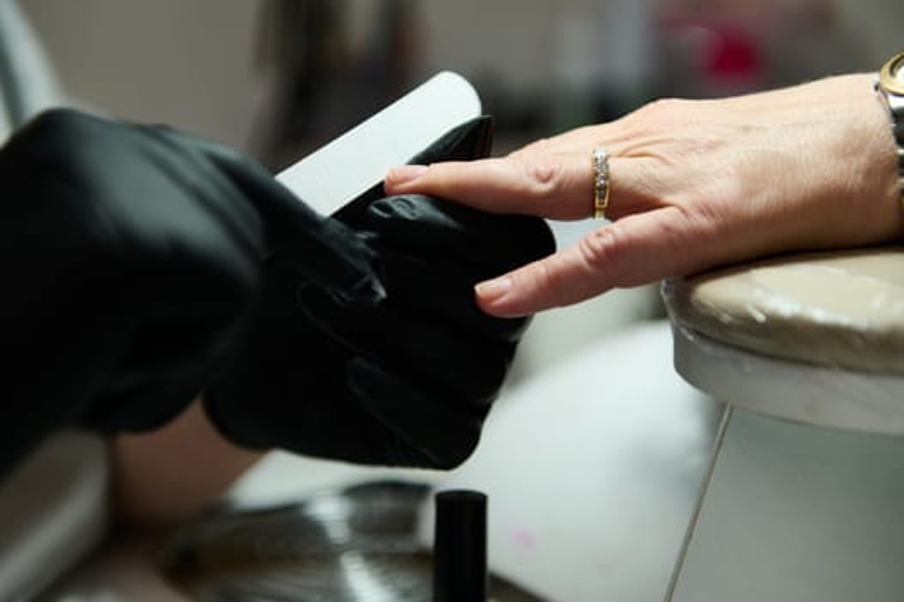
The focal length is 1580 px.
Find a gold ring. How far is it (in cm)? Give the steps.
Pixel: (600, 183)
Edge pixels: (600, 147), (600, 219)
Size in pixels = 219 − 147 = 72 px
Real size ≈ 2.0 cm
Distance from the camera = focal length × real size / size in pixels = 1580 × 2.0 / 72 = 43.9 cm
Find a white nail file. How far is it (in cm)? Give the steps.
Pixel: (382, 143)
Edge pixels: (298, 195), (471, 86)
Size in pixels = √((471 − 298)² + (195 − 86)²) = 204 px
Real size ≈ 5.6 cm
Distance from the camera = focal length × real size / size in pixels = 1580 × 5.6 / 204 = 43.4 cm
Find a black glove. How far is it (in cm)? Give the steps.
Pixel: (390, 343)
Edge pixels: (250, 446), (538, 219)
Size in pixels = √((538 − 250)² + (446 − 219)²) = 367 px
Real size ≈ 10.1 cm
Distance from the camera = focal length × real size / size in pixels = 1580 × 10.1 / 367 = 43.5 cm
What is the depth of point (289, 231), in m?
0.38
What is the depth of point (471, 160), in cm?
43.8
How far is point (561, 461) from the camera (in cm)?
54.0
